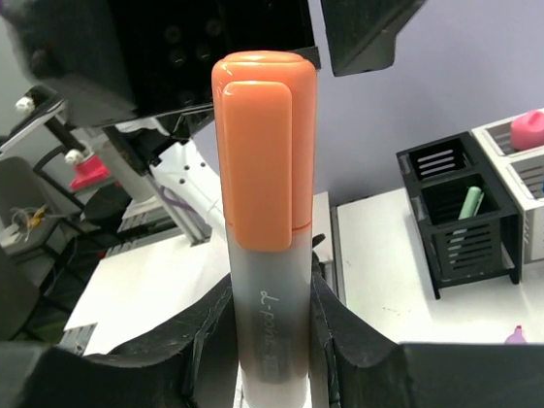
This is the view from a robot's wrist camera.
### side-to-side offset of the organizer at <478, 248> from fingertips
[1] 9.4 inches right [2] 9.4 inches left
1

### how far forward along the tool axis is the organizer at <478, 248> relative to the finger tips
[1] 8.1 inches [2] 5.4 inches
1

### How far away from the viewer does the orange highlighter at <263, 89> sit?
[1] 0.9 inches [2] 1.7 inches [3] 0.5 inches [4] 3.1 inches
4

